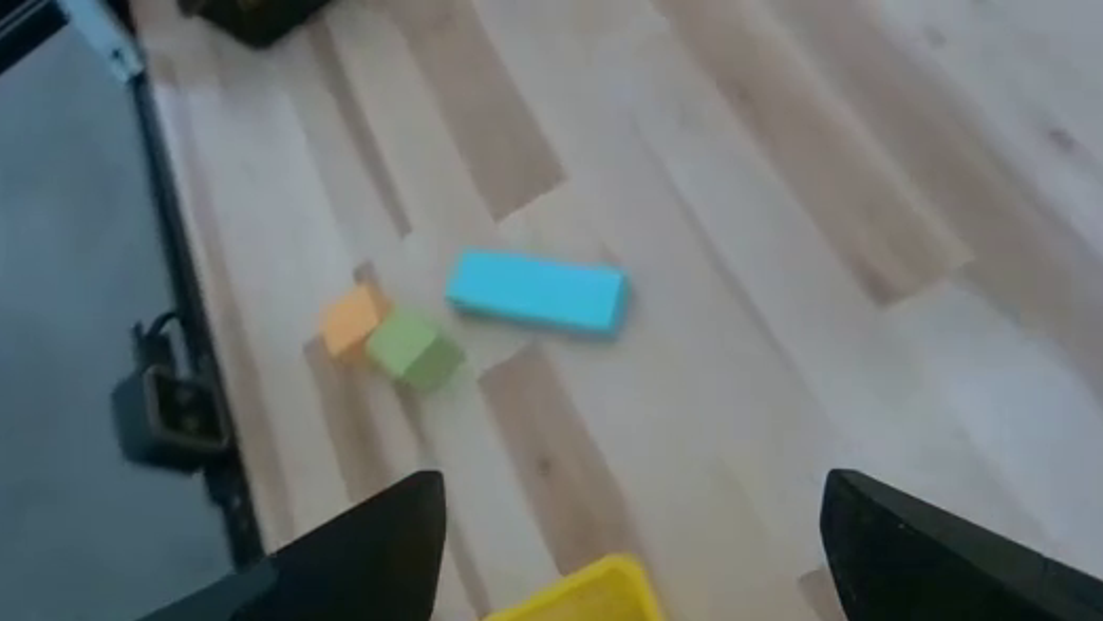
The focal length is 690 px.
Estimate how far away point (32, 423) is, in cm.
169.5
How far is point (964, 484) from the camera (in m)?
0.266
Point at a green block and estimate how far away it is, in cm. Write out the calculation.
Pixel: (410, 349)
Endpoints: (381, 325), (448, 377)
Size in pixels = √((448 - 381)² + (377 - 325)²) = 85 px
Actual size ≈ 4.1 cm
Depth = focal length × actual size / size in pixels = 690 × 4.1 / 85 = 33.3 cm
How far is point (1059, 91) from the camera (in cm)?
29.7
